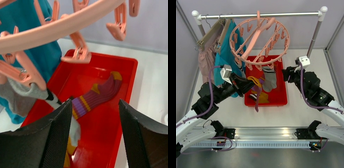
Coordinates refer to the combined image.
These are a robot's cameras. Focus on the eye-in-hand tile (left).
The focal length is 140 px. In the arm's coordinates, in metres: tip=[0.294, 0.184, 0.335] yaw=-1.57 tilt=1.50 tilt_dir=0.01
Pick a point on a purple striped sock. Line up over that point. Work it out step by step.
Purple striped sock: pixel (97, 94)
Going straight down, the gripper lands at: (107, 154)
Offset right in the picture ≈ -0.026 m
Offset up in the picture ≈ 0.200 m
Picture right, in the arm's axes = (cos(yaw), sin(yaw)) = (cos(-1.57), sin(-1.57)) = (0.001, -1.000)
Picture up, in the arm's axes = (-sin(yaw), cos(yaw)) = (1.000, 0.001)
Move = offset right × picture right + offset up × picture up = -0.026 × (0.001, -1.000) + 0.200 × (1.000, 0.001) = (0.200, 0.026) m
Goal = tip + move = (0.294, 0.184) + (0.200, 0.026) = (0.494, 0.210) m
Distance to move = √(0.200² + 0.026²) = 0.202 m
Lined up before moving (within 0.02 m)? 0.202 ≥ 0.02, so no
